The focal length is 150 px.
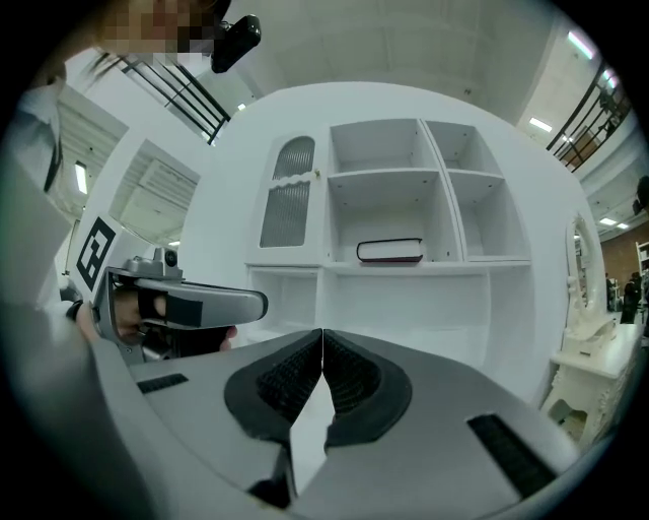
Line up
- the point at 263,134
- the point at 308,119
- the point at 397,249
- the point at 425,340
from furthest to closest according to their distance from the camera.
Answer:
the point at 263,134
the point at 308,119
the point at 425,340
the point at 397,249

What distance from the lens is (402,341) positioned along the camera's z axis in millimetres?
551

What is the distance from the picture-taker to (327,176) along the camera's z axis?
20.10 inches

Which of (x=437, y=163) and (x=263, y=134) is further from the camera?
(x=263, y=134)

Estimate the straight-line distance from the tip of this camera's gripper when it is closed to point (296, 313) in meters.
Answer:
0.630

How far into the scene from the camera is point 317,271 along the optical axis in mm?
453

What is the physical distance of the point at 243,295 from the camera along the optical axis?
11.3cm

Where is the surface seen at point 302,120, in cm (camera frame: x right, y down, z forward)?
(-18.0, -113.2, 101.7)

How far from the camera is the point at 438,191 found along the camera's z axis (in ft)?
1.418

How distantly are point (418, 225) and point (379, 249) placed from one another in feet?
1.257

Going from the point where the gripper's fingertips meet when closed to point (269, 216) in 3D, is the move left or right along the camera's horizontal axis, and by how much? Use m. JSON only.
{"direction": "left", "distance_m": 0.201}

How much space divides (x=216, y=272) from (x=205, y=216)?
60.0cm

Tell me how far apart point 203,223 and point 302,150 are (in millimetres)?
1147

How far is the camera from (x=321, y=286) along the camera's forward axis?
1.454 feet

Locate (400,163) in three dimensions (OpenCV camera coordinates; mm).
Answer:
(406, -504, 699)

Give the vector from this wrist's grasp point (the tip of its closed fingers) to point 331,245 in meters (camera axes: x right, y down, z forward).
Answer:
(0.031, -0.095, 0.439)

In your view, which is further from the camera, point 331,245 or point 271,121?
point 271,121

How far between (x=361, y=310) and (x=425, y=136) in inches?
30.09

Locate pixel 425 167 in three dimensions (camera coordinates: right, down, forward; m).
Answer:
(0.412, -0.366, 0.505)

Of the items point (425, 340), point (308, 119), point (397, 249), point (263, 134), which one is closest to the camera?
point (397, 249)

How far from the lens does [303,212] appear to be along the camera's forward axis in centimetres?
50.2

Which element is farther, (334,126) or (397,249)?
(334,126)

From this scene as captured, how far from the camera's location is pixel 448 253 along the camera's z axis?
15.76 inches

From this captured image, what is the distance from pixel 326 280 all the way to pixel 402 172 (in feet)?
1.453

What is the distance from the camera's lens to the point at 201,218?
1178mm

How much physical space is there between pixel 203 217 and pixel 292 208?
1198 mm

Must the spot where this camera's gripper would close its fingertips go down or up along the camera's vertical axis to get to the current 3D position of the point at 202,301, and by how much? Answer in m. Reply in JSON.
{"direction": "up", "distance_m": 0.021}
